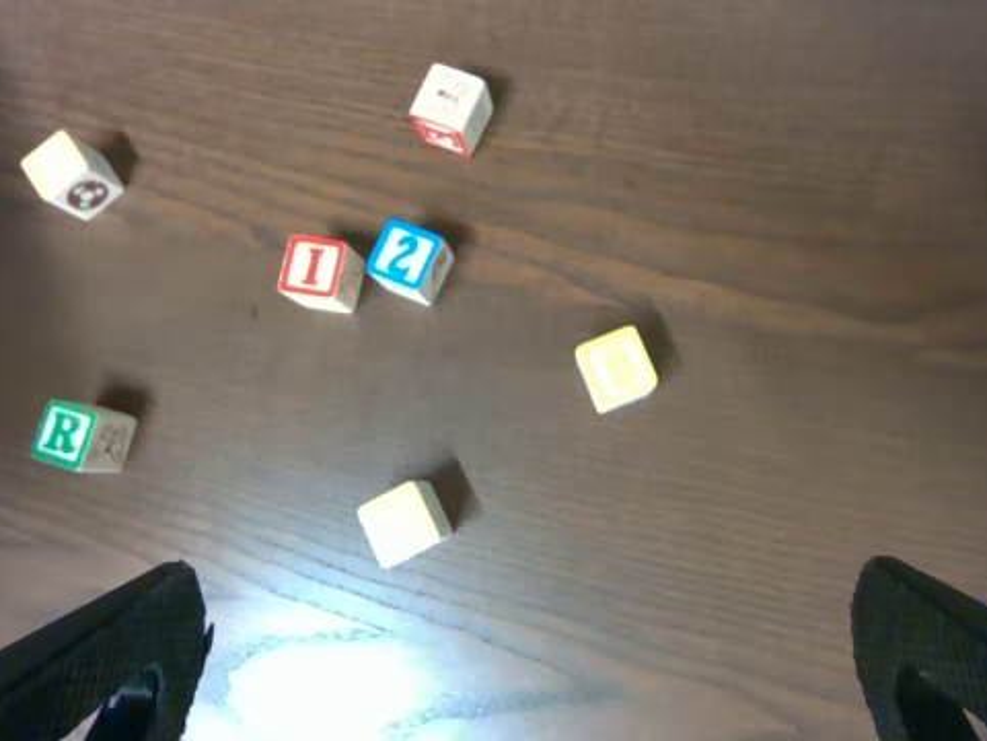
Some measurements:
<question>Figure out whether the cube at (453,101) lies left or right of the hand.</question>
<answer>left</answer>
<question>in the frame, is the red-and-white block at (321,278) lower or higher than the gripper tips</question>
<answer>higher</answer>
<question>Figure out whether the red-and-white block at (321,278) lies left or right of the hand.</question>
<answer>left</answer>
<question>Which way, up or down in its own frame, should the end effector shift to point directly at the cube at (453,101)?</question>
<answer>up</answer>
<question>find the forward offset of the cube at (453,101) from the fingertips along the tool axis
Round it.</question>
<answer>~29 centimetres</answer>
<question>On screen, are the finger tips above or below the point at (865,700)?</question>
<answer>above</answer>
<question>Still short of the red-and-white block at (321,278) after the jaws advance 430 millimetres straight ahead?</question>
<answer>no</answer>
